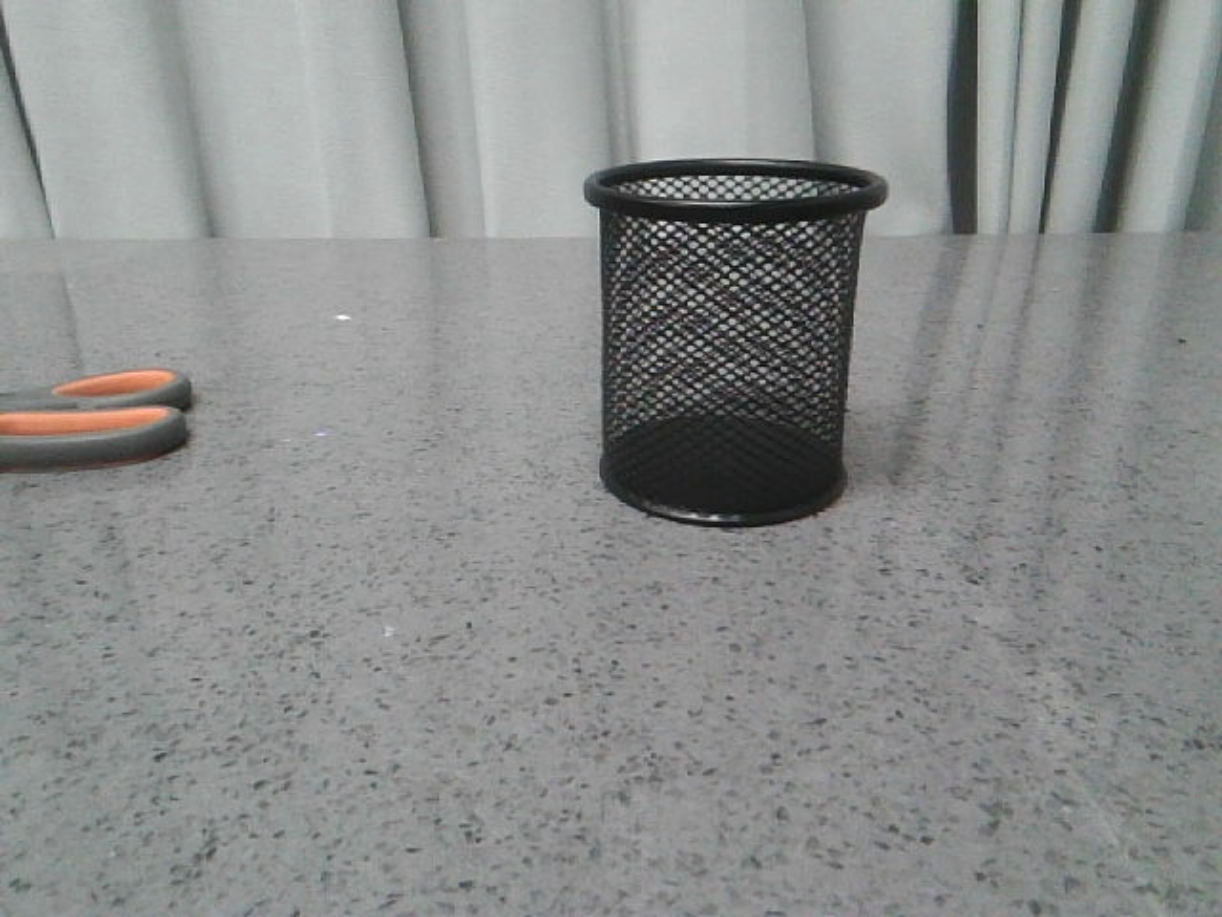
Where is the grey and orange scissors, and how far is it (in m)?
(126, 415), 0.345 m
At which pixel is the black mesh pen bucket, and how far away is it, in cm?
(728, 339), 25.9 cm
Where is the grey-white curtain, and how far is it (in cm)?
(121, 119), 63.8 cm
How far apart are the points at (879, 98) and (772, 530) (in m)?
0.510
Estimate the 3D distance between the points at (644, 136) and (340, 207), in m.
0.221
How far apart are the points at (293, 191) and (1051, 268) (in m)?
0.572
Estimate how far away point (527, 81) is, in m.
0.630
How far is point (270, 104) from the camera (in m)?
0.681
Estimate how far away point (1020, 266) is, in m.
0.699
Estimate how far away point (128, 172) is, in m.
0.651
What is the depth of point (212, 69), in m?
0.677
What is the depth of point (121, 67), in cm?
62.6
